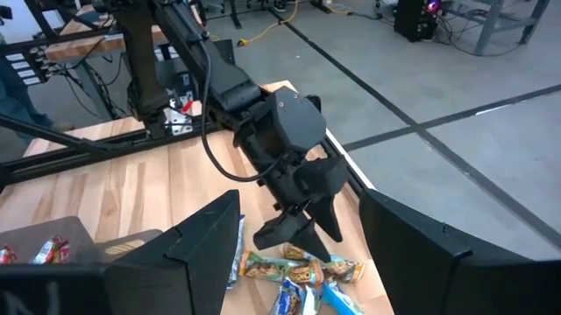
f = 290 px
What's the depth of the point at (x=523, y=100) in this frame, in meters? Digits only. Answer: 2.20
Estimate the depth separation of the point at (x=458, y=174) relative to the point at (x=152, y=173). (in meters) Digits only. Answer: 1.03
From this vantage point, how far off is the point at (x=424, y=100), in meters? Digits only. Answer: 2.30
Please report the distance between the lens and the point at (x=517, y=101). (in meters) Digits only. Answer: 2.19
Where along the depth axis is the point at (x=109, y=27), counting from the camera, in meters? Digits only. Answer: 1.49
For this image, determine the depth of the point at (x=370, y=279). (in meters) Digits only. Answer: 0.43
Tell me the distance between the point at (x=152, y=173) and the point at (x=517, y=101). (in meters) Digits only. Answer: 2.67
